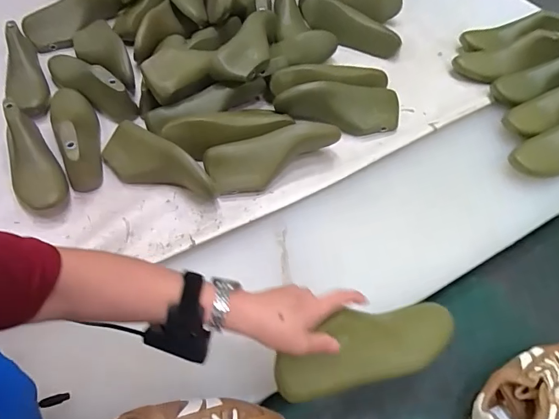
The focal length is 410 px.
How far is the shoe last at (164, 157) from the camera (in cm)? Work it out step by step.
Opposite edges: (108, 141), (216, 197)
Real span ≈ 19.5 cm
Apparent span = √((216 - 108)² + (197 - 141)²) = 122 px
Distance from the camera = focal length × real span / apparent span = 410 × 19.5 / 122 = 65.5 cm
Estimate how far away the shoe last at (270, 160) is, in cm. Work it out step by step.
Opposite edges: (205, 172), (341, 131)
Real span ≈ 23.3 cm
Apparent span = √((341 - 205)² + (172 - 131)²) = 142 px
Distance from the camera = focal length × real span / apparent span = 410 × 23.3 / 142 = 67.3 cm
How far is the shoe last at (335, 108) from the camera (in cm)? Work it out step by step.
Opposite edges: (273, 100), (399, 116)
Real span ≈ 22.9 cm
Apparent span = √((399 - 273)² + (116 - 100)²) = 127 px
Distance from the camera = focal length × real span / apparent span = 410 × 22.9 / 127 = 73.9 cm
